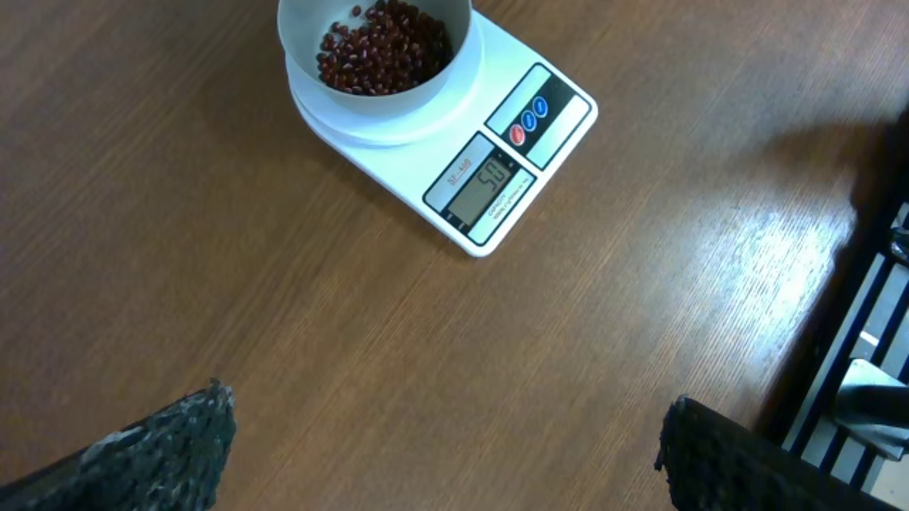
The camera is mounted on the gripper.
<question>How far to go forward till I'm level with the display, in inches?</question>
<answer>About 9.8 inches</answer>
<question>How far to go forward till I'm level with the scale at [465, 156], in inches?</question>
<answer>About 10.2 inches</answer>
<question>gripper has to go right for the display?</question>
<answer>Yes</answer>
<question>Looking at the image, how far left or right of the fingertips is the scale, in inches?</question>
<answer>0.3 inches to the right</answer>
